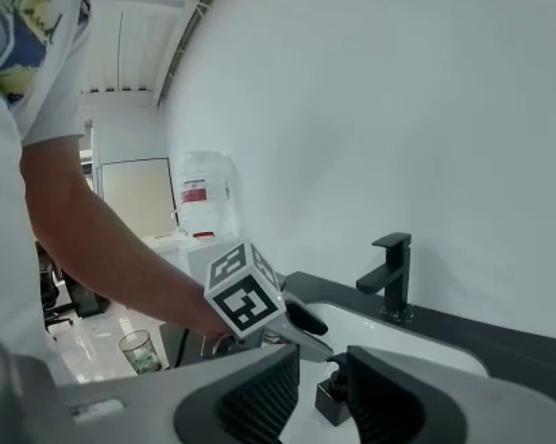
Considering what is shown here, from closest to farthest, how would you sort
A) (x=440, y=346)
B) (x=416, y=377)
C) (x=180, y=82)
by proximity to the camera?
(x=416, y=377) < (x=440, y=346) < (x=180, y=82)

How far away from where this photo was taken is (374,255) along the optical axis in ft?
1.516

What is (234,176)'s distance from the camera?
101.4 cm

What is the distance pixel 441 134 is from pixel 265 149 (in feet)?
1.982

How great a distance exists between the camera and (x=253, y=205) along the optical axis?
90.5cm

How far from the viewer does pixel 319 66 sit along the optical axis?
51.6 centimetres

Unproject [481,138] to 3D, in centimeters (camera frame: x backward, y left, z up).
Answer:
(-24.1, -34.7, 16.4)

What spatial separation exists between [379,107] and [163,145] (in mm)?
3112

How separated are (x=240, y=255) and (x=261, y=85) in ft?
2.560

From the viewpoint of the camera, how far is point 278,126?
0.694 m

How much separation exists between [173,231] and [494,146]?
281.4cm

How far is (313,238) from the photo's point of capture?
630 millimetres

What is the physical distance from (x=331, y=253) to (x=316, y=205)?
0.486ft

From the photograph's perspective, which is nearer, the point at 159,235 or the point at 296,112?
the point at 296,112

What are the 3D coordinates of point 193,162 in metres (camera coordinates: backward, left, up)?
(-0.956, 0.402, 0.281)

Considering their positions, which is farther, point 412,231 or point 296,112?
point 296,112

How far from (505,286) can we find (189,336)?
0.650 metres

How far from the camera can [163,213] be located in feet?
8.565

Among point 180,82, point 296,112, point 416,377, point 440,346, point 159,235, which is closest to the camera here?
point 416,377

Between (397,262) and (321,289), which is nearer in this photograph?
(397,262)

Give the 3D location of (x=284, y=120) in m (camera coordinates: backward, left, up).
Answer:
(-0.669, -0.011, 0.344)

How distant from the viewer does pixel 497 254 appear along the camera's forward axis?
23.1 cm

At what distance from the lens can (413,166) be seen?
35.9 cm
